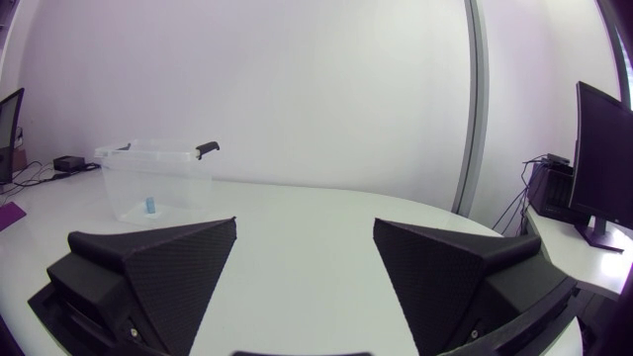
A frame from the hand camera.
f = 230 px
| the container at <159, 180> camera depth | 36.4 cm |
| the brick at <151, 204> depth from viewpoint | 37.9 cm |
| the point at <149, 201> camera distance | 37.6 cm |
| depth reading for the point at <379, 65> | 72.9 cm |
